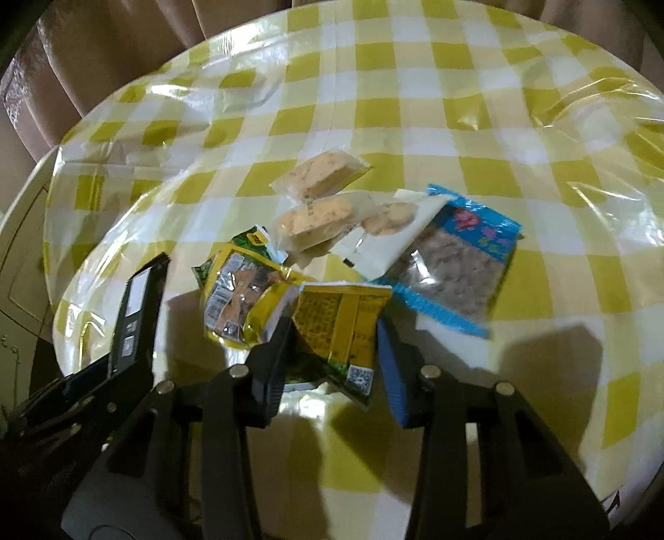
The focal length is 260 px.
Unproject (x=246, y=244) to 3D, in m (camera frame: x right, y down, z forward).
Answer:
(-0.072, -0.011, 0.193)

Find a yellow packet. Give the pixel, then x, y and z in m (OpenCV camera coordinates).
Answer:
(240, 299), at (-0.065, 0.028, 0.163)

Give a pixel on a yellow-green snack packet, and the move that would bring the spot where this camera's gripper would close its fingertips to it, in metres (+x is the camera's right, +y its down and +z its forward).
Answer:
(339, 327), offset (0.000, -0.005, -0.016)

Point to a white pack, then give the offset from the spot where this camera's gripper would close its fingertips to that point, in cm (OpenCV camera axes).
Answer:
(390, 236), offset (3.2, -4.9, 2.4)

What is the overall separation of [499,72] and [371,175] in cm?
25.1

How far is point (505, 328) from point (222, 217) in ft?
0.855

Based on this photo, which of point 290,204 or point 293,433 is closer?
point 293,433

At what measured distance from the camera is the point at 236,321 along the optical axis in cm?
15.5

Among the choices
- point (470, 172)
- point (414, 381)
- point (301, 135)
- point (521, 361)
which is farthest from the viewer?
point (301, 135)

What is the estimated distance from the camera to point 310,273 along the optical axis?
18.3 centimetres

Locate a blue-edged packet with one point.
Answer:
[460, 266]

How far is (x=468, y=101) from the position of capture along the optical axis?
24.5cm

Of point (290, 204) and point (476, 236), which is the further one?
point (290, 204)

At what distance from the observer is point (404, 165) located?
22.7cm

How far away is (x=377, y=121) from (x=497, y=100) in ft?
0.523

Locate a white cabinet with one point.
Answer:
(16, 258)

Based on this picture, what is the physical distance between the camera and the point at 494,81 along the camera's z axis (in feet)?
0.734

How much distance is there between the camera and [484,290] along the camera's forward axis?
0.135 m

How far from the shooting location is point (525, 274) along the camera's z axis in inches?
5.82

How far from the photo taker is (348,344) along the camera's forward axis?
0.358ft

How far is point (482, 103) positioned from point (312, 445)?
1.222 ft

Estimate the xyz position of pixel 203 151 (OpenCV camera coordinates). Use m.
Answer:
(-0.198, -0.158, 0.320)
